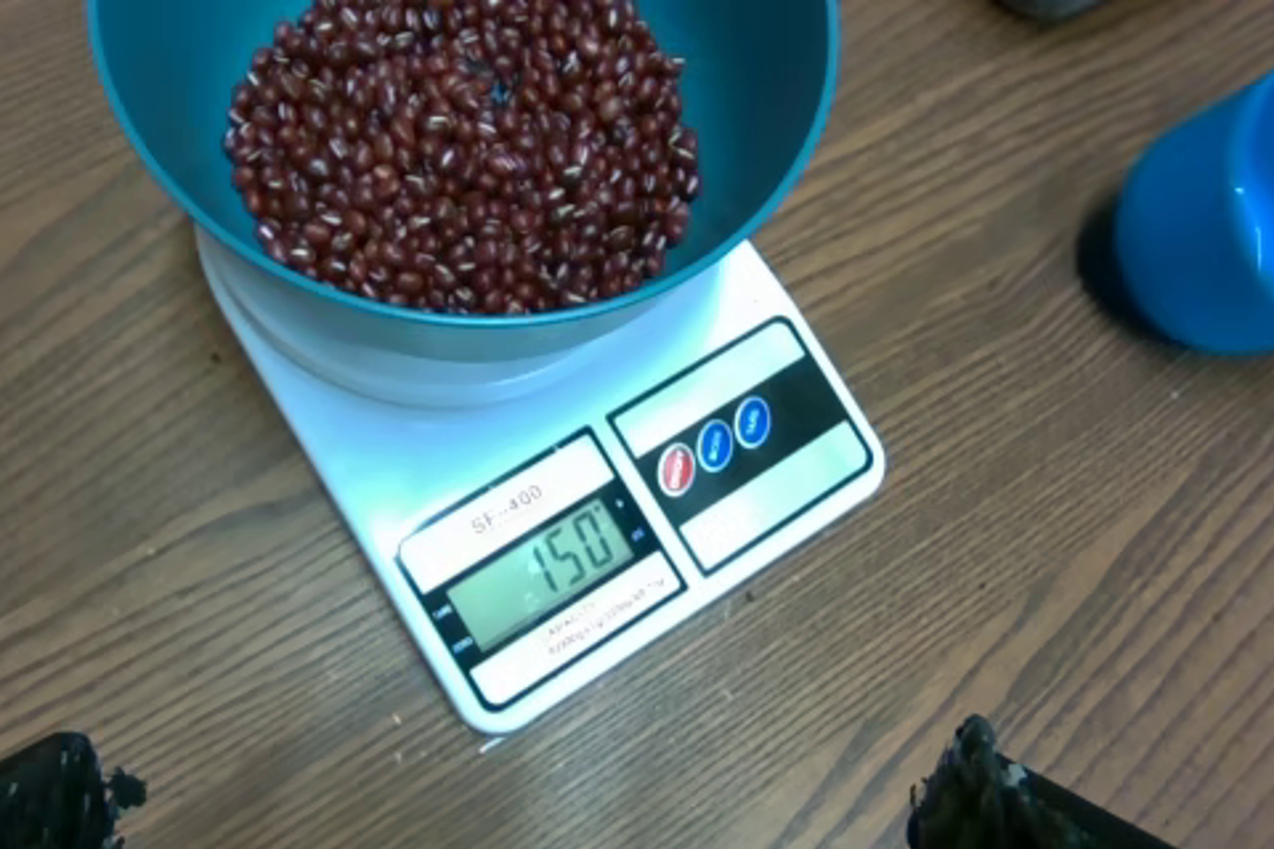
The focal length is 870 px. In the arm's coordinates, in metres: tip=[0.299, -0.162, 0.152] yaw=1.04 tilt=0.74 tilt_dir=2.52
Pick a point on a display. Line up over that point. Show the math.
Display: pixel (577, 553)
Where the gripper would land: (476, 751)
Gap right in the picture ≈ 0.027 m
Gap up in the picture ≈ 0.055 m
Picture right, in the arm's axes = (cos(yaw), sin(yaw)) = (cos(1.04), sin(1.04)) = (0.506, 0.862)
Picture up, in the arm's axes = (-sin(yaw), cos(yaw)) = (-0.862, 0.506)
Move = gap right × picture right + gap up × picture up = 0.027 × (0.506, 0.862) + 0.055 × (-0.862, 0.506) = (-0.034, 0.051) m
Goal = tip + move = (0.299, -0.162) + (-0.034, 0.051) = (0.265, -0.111) m
Length of the move = √((-0.034)² + 0.051²) = 0.061 m
Lined up before moving (within 0.02 m)? 0.061 ≥ 0.02, so no
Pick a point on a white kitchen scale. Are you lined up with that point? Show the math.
White kitchen scale: pixel (577, 486)
Where the gripper would land: (476, 751)
Gap right in the picture ≈ 0.026 m
Gap up in the picture ≈ 0.074 m
Picture right, in the arm's axes = (cos(yaw), sin(yaw)) = (cos(1.04), sin(1.04)) = (0.506, 0.862)
Picture up, in the arm's axes = (-sin(yaw), cos(yaw)) = (-0.862, 0.506)
Move = gap right × picture right + gap up × picture up = 0.026 × (0.506, 0.862) + 0.074 × (-0.862, 0.506) = (-0.051, 0.060) m
Goal = tip + move = (0.299, -0.162) + (-0.051, 0.060) = (0.248, -0.102) m
Length of the move = √((-0.051)² + 0.060²) = 0.079 m
Lined up (within 0.02 m)? 0.079 ≥ 0.02, so no
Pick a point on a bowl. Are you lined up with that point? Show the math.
Bowl: pixel (755, 43)
Where the gripper would land: (476, 751)
Gap right in the picture ≈ 0.064 m
Gap up in the picture ≈ 0.178 m
Picture right, in the arm's axes = (cos(yaw), sin(yaw)) = (cos(1.04), sin(1.04)) = (0.506, 0.862)
Picture up, in the arm's axes = (-sin(yaw), cos(yaw)) = (-0.862, 0.506)
Move = gap right × picture right + gap up × picture up = 0.064 × (0.506, 0.862) + 0.178 × (-0.862, 0.506) = (-0.121, 0.145) m
Goal = tip + move = (0.299, -0.162) + (-0.121, 0.145) = (0.178, -0.017) m
Length of the move = √((-0.121)² + 0.145²) = 0.189 m
Lined up (within 0.02 m)? 0.189 ≥ 0.02, so no
